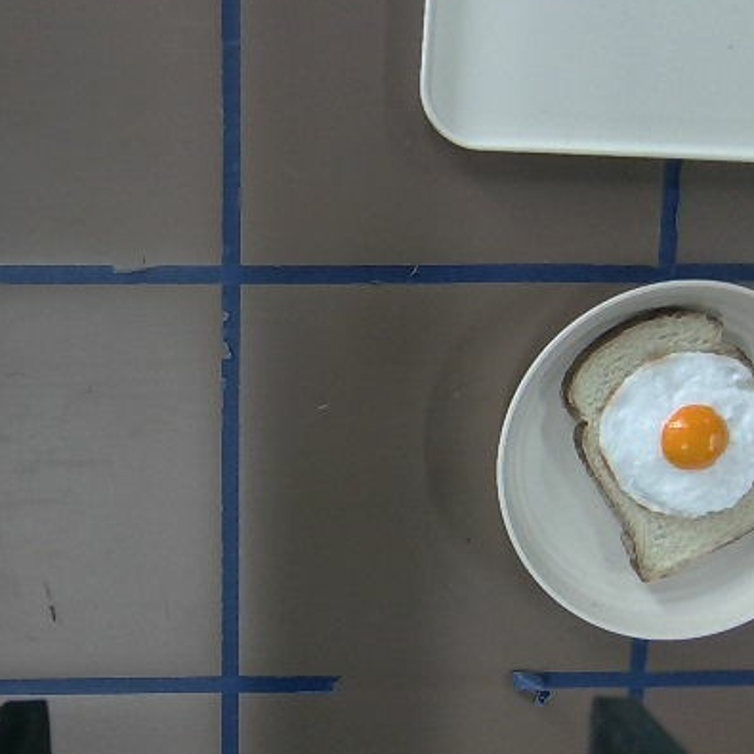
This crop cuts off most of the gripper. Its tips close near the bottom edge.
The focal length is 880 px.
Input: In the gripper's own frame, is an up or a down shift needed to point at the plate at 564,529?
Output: down
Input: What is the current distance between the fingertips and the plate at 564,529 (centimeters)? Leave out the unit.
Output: 38
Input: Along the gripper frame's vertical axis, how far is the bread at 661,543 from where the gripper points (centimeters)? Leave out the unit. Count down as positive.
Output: 6
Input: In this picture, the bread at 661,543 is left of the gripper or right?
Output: right
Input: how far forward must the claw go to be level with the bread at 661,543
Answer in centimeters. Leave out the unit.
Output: 33
